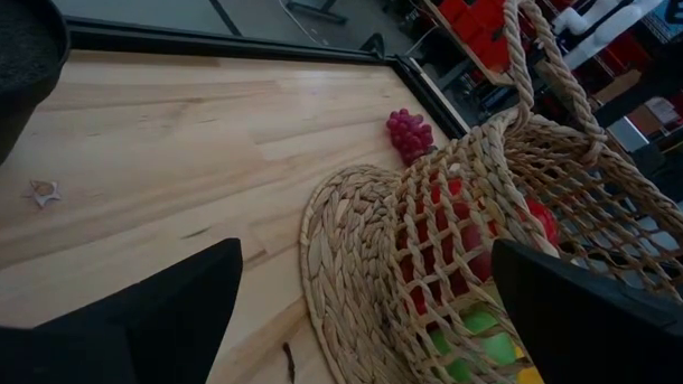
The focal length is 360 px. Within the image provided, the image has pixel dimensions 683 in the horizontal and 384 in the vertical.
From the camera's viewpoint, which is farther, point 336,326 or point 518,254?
point 336,326

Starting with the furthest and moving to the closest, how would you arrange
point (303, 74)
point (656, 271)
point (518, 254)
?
1. point (303, 74)
2. point (656, 271)
3. point (518, 254)

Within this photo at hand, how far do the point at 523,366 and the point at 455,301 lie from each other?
2.17 inches

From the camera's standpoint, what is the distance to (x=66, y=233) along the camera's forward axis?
22.5 centimetres

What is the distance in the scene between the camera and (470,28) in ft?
6.91

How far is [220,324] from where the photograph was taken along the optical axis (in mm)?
91

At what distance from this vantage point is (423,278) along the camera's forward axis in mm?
272

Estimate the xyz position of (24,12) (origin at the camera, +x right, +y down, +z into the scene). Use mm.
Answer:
(-175, -99, 198)

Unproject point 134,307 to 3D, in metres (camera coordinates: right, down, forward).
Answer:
(-0.037, 0.020, 0.063)

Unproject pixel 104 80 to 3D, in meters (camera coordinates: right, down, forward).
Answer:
(-0.204, -0.097, 0.309)

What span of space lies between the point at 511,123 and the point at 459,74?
11.013 ft

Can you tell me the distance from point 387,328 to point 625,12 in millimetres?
2284

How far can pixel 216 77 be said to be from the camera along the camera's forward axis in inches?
16.16

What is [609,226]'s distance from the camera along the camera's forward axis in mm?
380

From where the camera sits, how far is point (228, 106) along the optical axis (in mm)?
396

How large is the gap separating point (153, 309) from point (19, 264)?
20.3cm

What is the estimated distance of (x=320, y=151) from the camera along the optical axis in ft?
1.52

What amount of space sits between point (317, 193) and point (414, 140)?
9.81 inches

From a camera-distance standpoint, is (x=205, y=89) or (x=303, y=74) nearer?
(x=205, y=89)

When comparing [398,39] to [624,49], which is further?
[398,39]

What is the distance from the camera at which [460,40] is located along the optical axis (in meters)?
2.15

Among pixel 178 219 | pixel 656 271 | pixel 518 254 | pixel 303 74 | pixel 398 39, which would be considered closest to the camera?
pixel 518 254

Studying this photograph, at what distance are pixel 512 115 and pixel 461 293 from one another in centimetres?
15.5
